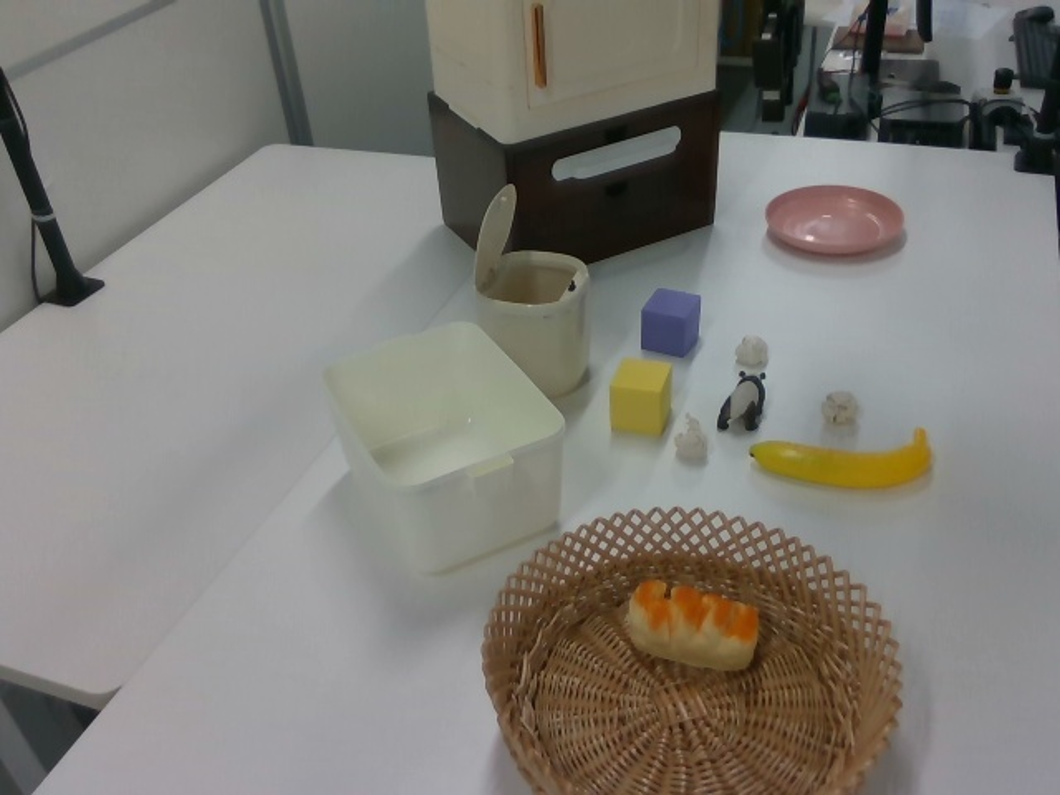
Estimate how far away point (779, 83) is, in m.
0.99
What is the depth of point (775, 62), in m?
0.97
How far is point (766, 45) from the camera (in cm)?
96.1
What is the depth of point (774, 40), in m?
0.96
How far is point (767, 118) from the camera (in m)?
1.04
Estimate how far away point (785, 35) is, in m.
0.99
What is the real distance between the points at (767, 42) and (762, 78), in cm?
4.7
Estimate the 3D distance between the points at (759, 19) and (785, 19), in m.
0.03
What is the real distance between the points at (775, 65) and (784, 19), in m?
0.04
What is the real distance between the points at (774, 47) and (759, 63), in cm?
2.5
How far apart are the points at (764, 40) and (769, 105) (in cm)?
8.3
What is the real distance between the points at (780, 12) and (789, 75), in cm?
10.1
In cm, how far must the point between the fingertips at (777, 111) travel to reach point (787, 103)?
2.2
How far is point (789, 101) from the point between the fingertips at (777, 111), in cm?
2.2
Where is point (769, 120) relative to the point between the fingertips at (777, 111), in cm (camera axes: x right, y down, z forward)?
-1.3, 1.4, -1.8
